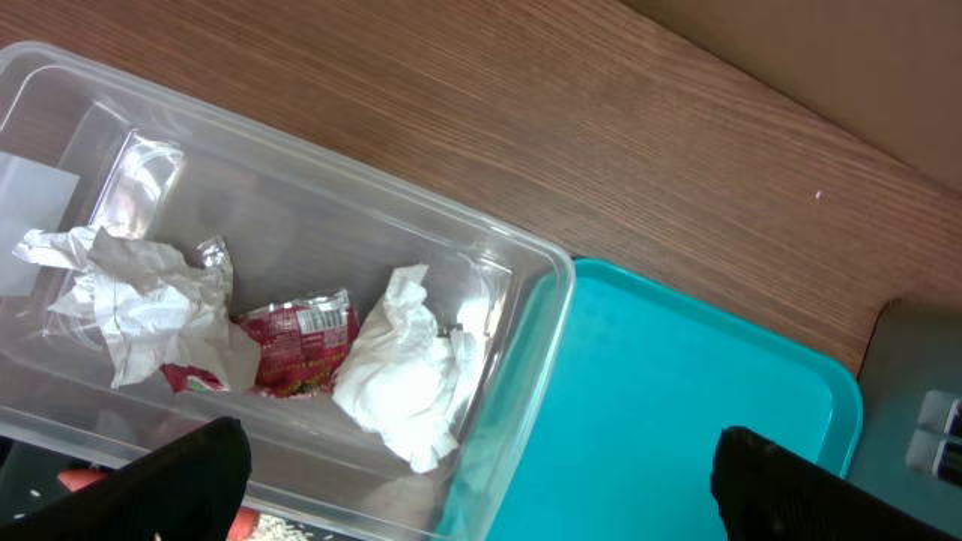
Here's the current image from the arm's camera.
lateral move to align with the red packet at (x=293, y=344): left 130 millimetres
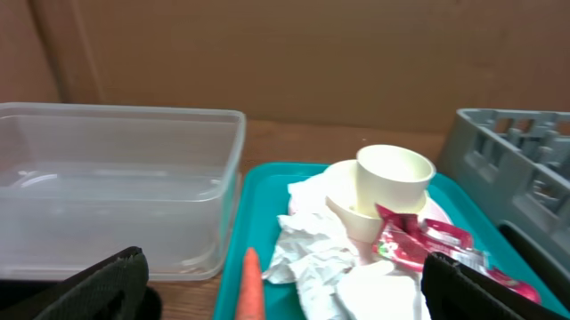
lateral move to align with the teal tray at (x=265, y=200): left 27 millimetres
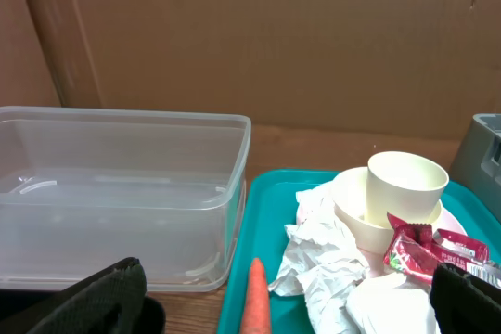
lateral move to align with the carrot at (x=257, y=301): left 26 millimetres
